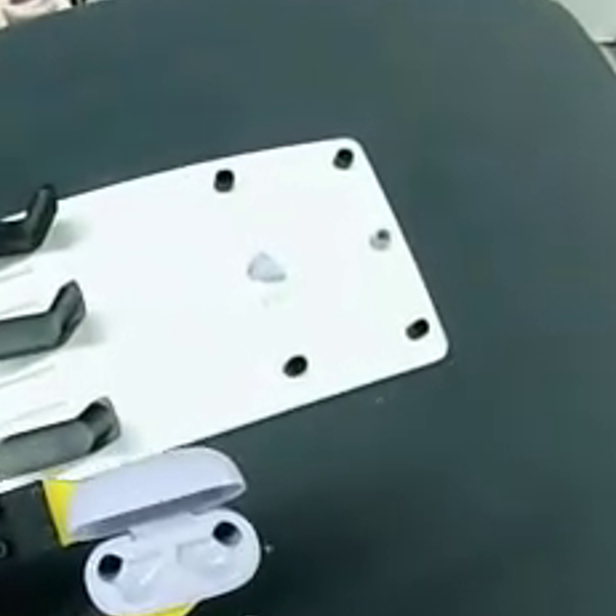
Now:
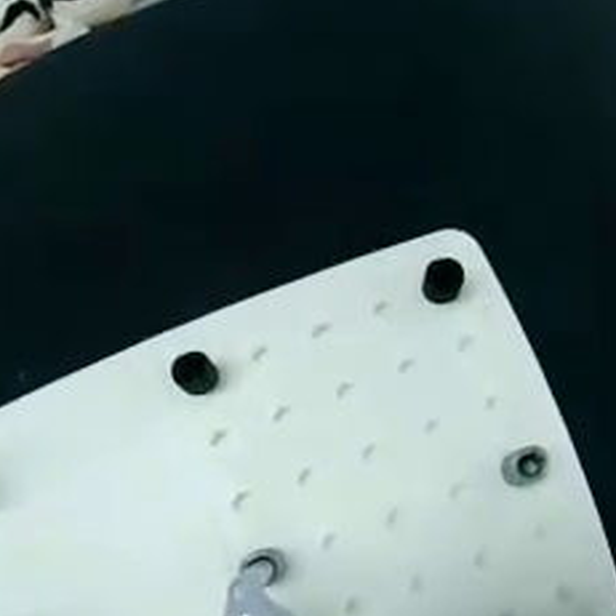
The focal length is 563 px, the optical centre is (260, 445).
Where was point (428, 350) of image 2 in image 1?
[335, 188]
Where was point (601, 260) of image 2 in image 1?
[423, 164]
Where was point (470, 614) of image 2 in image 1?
[358, 302]
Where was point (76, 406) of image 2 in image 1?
[154, 191]
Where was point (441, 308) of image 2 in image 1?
[342, 171]
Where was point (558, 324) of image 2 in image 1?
[398, 188]
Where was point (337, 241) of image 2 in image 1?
[290, 136]
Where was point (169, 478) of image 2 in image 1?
[208, 228]
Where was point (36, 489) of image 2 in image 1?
[127, 230]
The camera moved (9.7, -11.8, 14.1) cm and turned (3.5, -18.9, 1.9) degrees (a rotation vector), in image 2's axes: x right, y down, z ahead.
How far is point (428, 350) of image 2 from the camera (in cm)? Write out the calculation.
Match in image 1: (335, 188)
Lens distortion: too large to triangulate
Estimated depth ≈ 16.3 cm
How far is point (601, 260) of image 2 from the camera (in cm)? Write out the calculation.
Match in image 1: (423, 164)
Lens distortion: too large to triangulate
Estimated depth ≈ 16.6 cm
